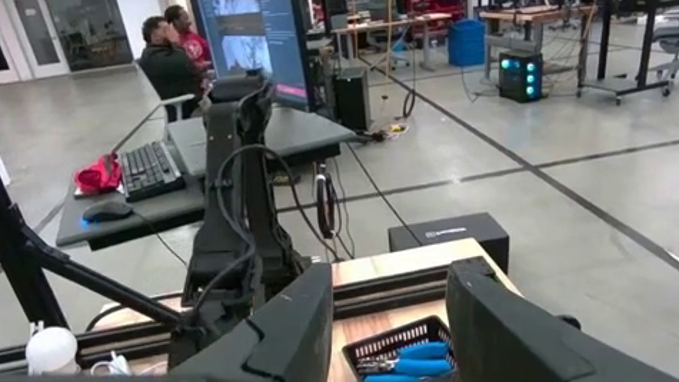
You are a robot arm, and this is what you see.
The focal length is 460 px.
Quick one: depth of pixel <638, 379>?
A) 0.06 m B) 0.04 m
A)

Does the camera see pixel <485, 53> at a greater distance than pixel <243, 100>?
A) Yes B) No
A)

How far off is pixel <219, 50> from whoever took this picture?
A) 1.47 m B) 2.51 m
A)

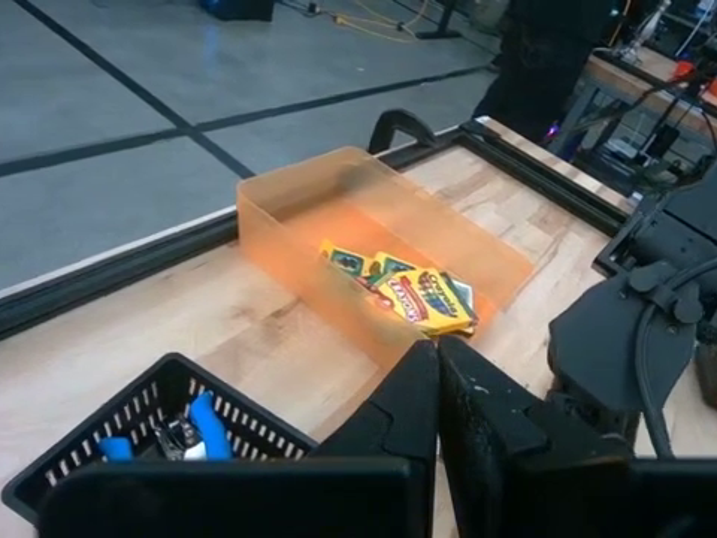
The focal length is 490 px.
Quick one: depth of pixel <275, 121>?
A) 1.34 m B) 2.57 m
B)

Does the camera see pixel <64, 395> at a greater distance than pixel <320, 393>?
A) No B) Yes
A)

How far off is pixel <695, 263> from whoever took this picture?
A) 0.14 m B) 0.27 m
B)

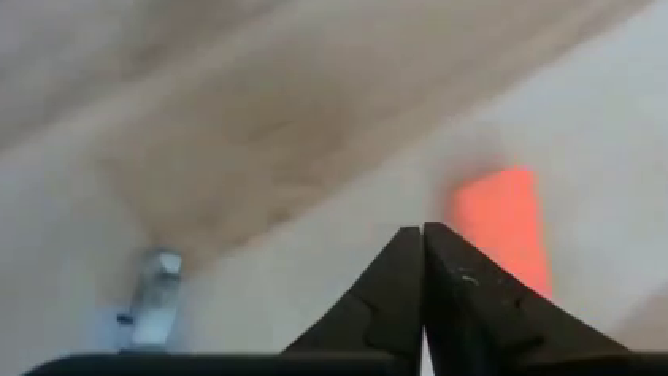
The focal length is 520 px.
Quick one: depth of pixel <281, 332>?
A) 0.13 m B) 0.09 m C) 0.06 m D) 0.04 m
A)

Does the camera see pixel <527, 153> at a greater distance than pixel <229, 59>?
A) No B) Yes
B)

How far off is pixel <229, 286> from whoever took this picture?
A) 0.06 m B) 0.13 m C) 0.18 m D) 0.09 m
B)

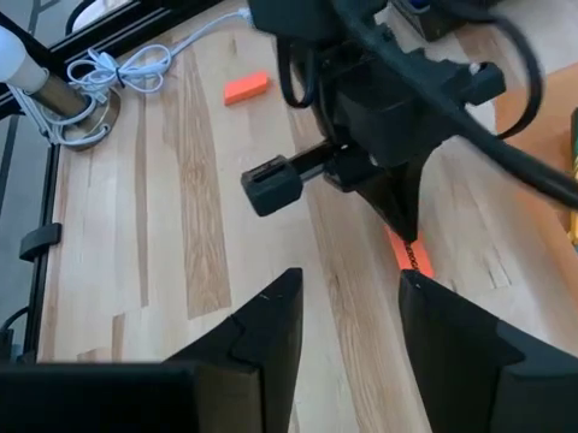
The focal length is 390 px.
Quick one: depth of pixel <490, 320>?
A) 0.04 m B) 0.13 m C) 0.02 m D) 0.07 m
D)

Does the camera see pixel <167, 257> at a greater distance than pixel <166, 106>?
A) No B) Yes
A)

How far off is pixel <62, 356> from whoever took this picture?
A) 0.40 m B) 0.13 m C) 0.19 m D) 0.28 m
A)

